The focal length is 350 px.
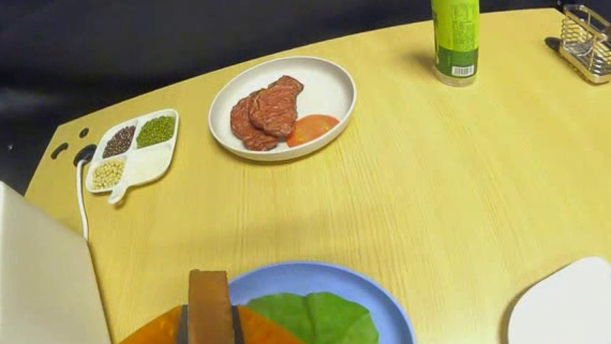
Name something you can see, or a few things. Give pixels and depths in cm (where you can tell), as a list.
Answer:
- blue plate (314, 274): 30.4 cm
- white toaster (14, 299): 18.6 cm
- wooden table (464, 193): 35.3 cm
- leafy greens (337, 329): 26.4 cm
- drink bottle (453, 16): 36.1 cm
- wire basket (590, 43)

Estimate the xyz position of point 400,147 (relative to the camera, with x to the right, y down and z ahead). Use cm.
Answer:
(11.6, -3.3, 41.5)

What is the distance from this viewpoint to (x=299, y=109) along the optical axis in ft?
1.601

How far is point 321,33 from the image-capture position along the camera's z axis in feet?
2.102

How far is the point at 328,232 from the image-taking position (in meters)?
0.361

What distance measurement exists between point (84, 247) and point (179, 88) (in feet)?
1.307

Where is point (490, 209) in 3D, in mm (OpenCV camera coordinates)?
(198, 43, 332)

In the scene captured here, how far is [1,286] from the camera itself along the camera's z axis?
0.180 meters

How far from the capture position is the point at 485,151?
378mm

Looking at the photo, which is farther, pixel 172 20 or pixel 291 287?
pixel 172 20

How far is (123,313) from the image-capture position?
325mm

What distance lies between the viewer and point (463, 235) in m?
0.323

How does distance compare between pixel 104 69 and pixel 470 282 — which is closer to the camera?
pixel 470 282

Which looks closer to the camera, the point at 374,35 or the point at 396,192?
the point at 396,192

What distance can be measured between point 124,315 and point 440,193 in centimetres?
37.7

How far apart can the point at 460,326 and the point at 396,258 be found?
0.102 m

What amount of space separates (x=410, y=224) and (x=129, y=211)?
35.8cm

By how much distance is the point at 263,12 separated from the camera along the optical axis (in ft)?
1.911
